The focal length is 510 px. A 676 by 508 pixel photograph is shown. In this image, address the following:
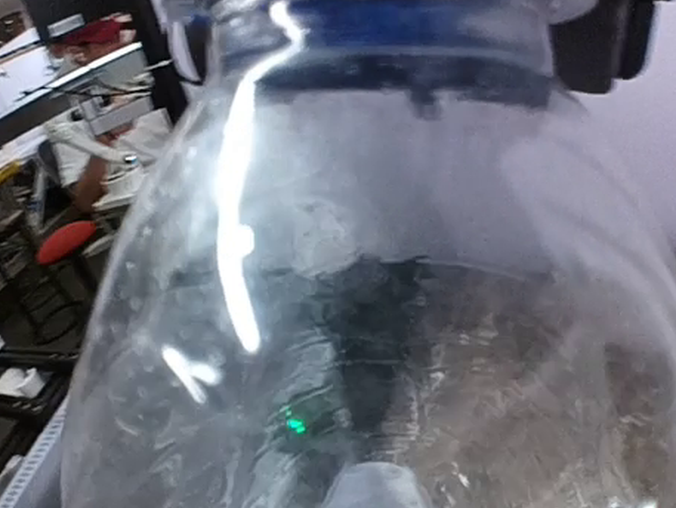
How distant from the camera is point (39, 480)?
1.784 feet

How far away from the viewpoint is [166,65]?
2.125ft

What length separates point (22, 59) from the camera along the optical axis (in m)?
3.061

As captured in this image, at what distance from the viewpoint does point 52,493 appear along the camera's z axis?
0.520m

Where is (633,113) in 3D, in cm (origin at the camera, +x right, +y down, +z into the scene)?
(35.4, -17.5, 52.6)

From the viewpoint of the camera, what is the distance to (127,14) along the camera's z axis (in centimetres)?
60.9

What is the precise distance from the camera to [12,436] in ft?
2.082

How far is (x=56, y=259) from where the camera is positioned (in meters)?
2.059

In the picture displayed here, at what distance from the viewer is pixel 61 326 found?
246.9 centimetres

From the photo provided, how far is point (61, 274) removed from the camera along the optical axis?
2.832 metres

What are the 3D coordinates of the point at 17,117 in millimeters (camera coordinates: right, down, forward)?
(-525, -224, 698)
